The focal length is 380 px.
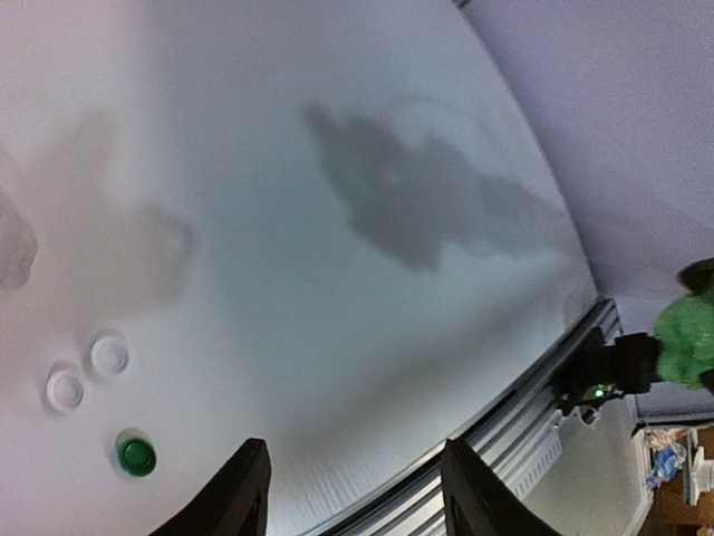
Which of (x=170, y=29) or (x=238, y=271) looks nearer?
(x=238, y=271)

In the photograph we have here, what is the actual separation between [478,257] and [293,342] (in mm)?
268

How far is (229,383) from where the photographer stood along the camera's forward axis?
0.935ft

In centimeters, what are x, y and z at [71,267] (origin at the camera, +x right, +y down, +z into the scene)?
(-22.4, 0.4, 24.4)

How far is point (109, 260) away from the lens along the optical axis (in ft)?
0.86

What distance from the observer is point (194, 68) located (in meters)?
0.34

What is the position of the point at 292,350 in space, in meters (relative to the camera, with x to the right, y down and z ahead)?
(-0.053, 0.076, 0.319)

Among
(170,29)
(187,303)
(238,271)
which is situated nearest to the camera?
(187,303)

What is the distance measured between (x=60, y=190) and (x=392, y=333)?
33.8 cm

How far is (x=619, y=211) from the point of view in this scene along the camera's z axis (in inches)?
23.29

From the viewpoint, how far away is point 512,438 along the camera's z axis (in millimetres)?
421

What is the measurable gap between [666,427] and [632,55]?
76.0 centimetres

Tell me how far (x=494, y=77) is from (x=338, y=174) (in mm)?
464

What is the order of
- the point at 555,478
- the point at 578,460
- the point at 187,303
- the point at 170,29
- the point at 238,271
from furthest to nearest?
1. the point at 578,460
2. the point at 555,478
3. the point at 170,29
4. the point at 238,271
5. the point at 187,303

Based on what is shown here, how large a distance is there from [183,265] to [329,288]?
0.442 feet

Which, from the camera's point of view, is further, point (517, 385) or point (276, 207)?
point (517, 385)

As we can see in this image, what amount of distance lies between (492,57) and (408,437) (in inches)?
29.51

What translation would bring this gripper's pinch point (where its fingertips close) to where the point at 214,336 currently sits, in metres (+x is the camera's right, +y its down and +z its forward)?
(-0.114, 0.007, 0.198)

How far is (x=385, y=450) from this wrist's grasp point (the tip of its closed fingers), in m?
0.28

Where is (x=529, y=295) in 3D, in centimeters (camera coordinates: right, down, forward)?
(25.1, 4.7, 50.6)

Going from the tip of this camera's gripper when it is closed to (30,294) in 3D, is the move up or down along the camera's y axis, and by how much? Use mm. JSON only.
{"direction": "up", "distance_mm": 28}

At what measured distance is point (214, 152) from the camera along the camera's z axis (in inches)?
13.02

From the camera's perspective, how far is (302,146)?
0.38 m

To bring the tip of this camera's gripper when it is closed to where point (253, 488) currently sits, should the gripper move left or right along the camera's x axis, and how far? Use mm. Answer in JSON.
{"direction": "left", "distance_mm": 25}

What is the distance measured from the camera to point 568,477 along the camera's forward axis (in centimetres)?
46.2

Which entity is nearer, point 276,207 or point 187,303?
point 187,303

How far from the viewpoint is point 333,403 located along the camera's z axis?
32.3 cm
